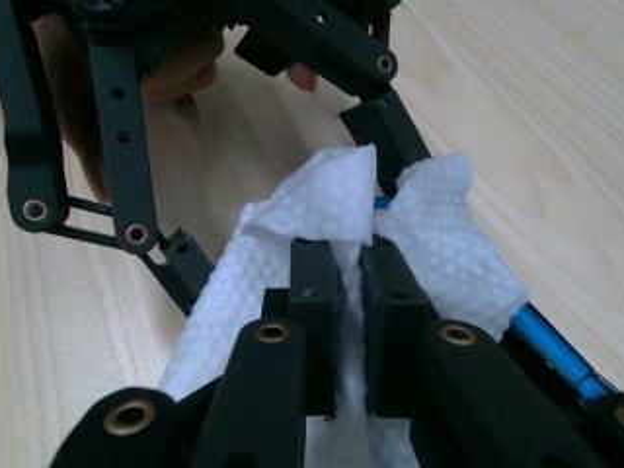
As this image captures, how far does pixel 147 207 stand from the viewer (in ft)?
0.330

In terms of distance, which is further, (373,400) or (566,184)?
(566,184)

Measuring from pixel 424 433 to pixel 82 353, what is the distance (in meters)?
0.114

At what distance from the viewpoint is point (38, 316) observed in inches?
5.58

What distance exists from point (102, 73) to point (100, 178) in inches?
1.24

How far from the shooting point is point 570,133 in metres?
0.180

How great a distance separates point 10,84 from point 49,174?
0.066 ft

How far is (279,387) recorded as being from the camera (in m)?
0.057

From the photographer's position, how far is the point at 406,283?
77 millimetres

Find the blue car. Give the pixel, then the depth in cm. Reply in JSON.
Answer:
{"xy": [546, 342], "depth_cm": 9.5}

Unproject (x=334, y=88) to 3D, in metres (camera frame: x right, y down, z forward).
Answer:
(0.010, -0.068, 0.197)

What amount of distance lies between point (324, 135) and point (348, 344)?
116 millimetres

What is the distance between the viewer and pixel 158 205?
165 mm

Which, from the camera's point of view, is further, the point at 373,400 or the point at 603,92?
the point at 603,92

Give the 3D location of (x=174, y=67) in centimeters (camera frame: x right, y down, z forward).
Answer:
(-4.7, -5.7, 14.3)

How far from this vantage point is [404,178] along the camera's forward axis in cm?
11.1

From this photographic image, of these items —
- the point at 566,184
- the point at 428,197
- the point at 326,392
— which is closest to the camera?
the point at 326,392

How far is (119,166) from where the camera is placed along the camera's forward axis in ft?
0.322
